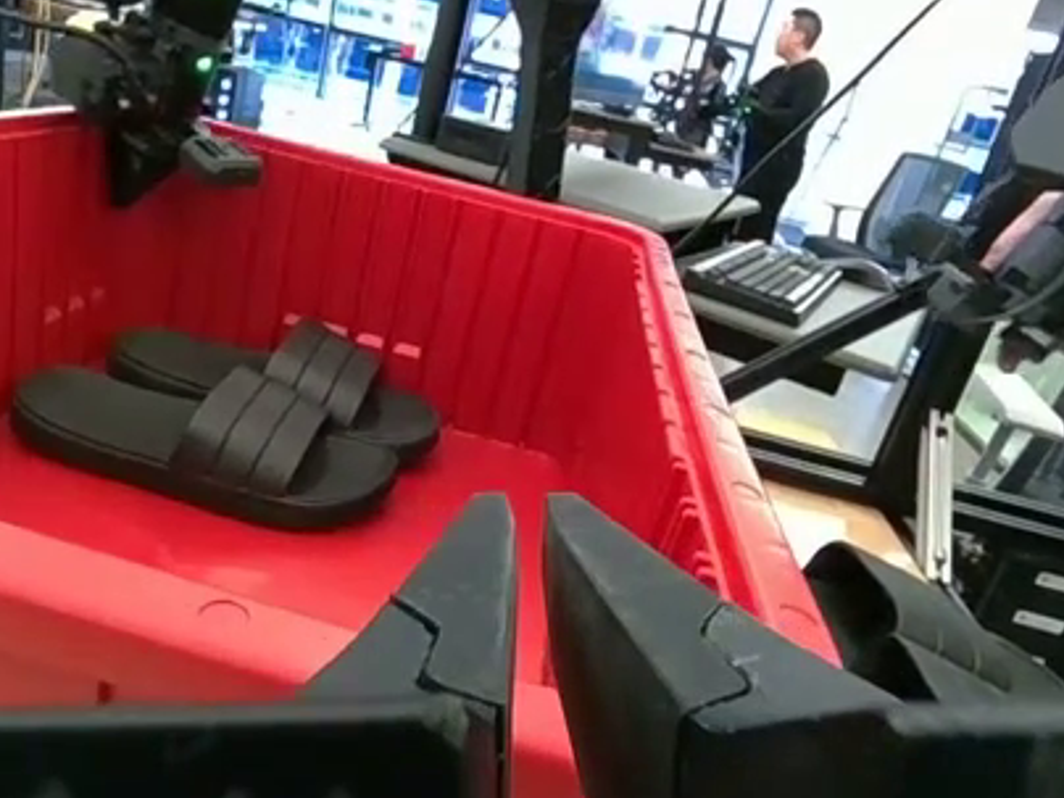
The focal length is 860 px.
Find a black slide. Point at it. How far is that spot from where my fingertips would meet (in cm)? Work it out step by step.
Where the fingertips would meet: at (528, 521), depth ~ 11.0 cm
Black slide: at (235, 451), depth ~ 48.9 cm
Forward = object depth - fingertip depth = 48.9 - 11.0 = 37.9 cm
Right of the fingertips ~ -13.2 cm
Down from the fingertips ~ 2.6 cm
Total distance = sqrt(forward**2 + right**2 + down**2) = sqrt(37.9**2 + (-13.2)**2 + 2.6**2) = 40.2 cm
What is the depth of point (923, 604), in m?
0.500
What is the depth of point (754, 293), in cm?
113.5
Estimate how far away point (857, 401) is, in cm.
104.0
